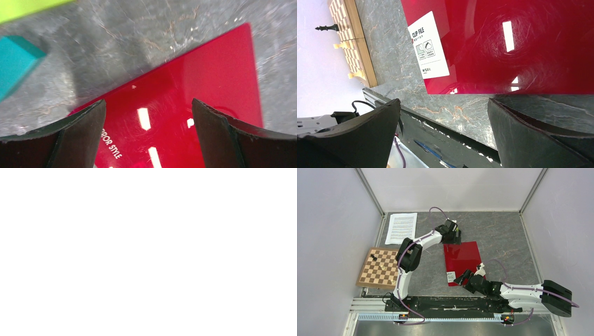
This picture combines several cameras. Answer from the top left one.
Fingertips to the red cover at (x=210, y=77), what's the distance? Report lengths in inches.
Approximately 3.8 in
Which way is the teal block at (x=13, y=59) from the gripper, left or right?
Left
